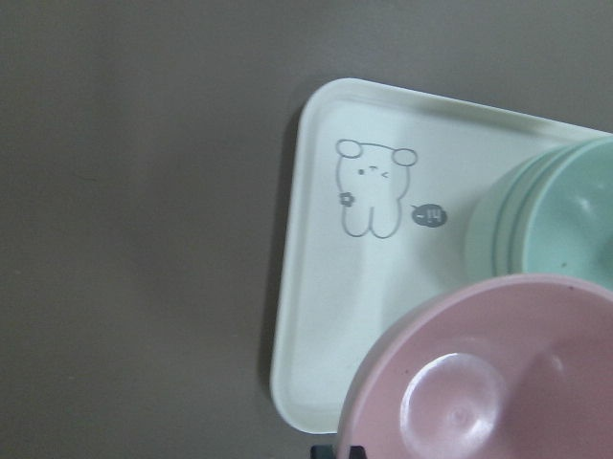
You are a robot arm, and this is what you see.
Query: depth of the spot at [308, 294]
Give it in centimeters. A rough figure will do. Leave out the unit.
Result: 28
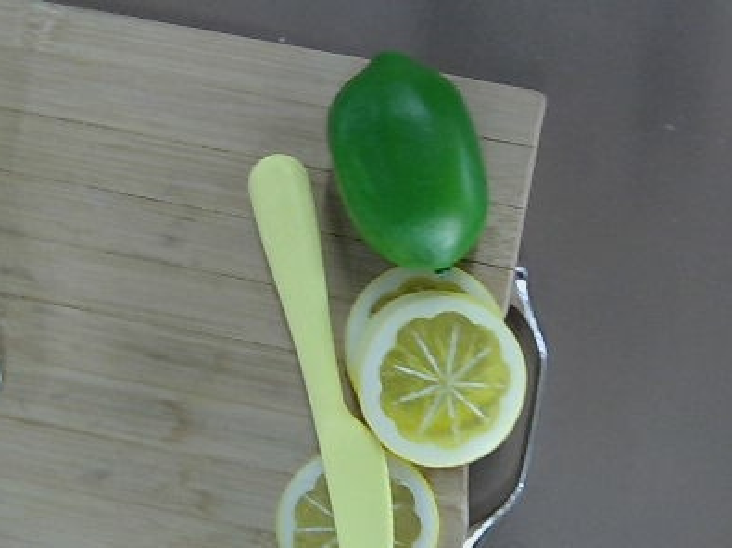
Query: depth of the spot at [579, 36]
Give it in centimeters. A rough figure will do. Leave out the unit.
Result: 32
